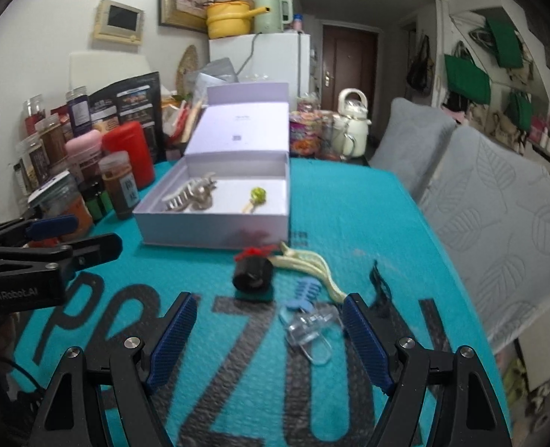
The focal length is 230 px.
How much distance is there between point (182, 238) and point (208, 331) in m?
0.143

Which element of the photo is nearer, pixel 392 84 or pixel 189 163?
pixel 189 163

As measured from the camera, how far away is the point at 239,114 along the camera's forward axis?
1.731 ft

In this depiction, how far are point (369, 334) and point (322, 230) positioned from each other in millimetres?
264

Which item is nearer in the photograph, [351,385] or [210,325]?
[351,385]

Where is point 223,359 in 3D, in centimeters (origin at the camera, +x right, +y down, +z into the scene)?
(-4.9, 12.8, 18.6)

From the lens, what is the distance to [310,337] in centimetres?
19.8

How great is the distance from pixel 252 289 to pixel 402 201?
13.41 inches

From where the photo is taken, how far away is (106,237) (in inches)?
4.72

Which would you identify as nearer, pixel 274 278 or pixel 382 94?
pixel 274 278

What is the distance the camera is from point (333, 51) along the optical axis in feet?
9.516

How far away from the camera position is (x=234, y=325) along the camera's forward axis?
21.7cm

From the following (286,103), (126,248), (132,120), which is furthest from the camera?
(286,103)

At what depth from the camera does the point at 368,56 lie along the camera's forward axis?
2.799 meters

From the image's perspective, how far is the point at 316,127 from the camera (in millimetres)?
569

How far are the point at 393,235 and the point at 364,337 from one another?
0.288 meters

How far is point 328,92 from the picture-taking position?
3.348 meters

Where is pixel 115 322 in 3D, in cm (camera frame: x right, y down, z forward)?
(-18.7, 11.5, 20.3)

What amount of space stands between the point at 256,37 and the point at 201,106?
2.156 feet

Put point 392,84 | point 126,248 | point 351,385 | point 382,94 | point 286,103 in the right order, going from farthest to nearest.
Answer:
point 382,94 → point 392,84 → point 286,103 → point 126,248 → point 351,385

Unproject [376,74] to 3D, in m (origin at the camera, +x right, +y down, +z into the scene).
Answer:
(1.627, -2.376, 2.836)

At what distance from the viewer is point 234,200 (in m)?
0.404

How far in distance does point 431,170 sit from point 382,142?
0.364m
